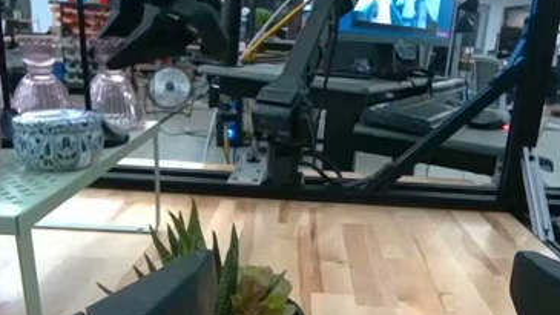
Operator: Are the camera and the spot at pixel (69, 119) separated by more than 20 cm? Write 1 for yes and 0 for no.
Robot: 1
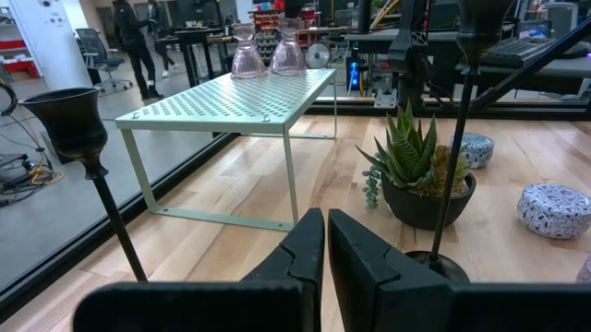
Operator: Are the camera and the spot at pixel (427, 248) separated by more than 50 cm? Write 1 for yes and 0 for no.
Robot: 0
